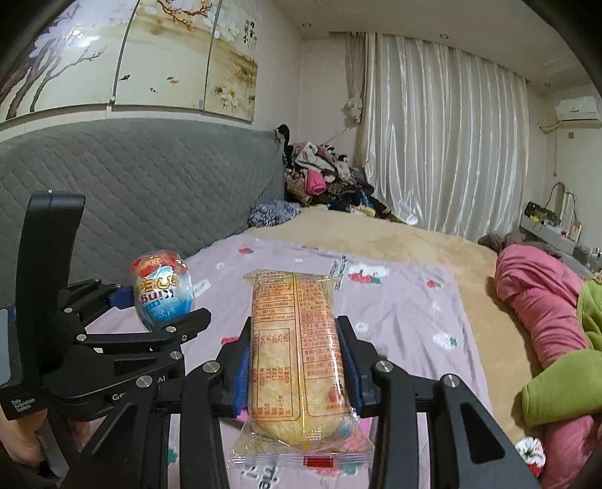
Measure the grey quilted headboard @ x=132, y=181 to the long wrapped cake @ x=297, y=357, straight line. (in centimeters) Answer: 84.7 centimeters
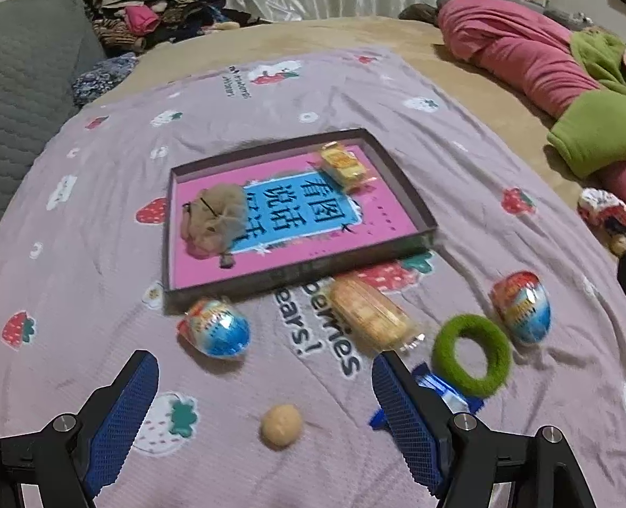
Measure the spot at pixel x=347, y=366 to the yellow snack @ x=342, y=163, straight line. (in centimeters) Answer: 26.8 centimeters
